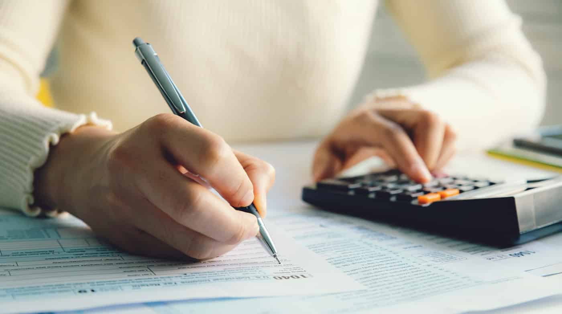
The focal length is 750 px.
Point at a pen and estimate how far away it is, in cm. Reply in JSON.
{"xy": [186, 115], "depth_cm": 37.3}
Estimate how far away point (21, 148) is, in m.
0.422
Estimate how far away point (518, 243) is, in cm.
38.0
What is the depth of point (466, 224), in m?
0.390
